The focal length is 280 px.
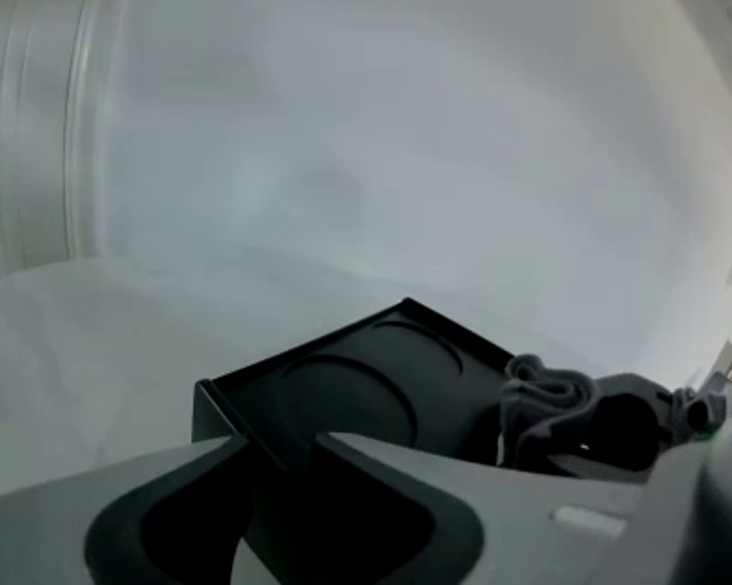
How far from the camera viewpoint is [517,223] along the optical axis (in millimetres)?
628

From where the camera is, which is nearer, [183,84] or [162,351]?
[162,351]

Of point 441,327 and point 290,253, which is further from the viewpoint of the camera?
point 290,253

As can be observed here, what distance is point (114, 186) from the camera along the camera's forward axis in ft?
1.311

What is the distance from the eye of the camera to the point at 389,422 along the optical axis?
0.481 feet

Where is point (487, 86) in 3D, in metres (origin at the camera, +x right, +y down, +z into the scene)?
(0.269, -0.409, 0.508)

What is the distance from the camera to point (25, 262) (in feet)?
1.251

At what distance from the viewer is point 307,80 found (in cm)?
43.2

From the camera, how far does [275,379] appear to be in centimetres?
13.7

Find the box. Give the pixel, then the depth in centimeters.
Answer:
(337, 389), 15.0 centimeters

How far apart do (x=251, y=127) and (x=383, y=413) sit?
0.514 m

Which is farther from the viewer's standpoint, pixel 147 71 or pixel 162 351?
pixel 147 71

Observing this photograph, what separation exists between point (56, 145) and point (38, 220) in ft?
0.651

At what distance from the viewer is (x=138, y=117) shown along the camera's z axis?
14.44 inches

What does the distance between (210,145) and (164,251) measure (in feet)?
0.799

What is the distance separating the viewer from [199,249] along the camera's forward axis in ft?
1.646

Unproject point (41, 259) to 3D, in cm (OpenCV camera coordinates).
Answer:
(-78.4, -9.6, 39.4)

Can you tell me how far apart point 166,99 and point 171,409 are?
54.3cm
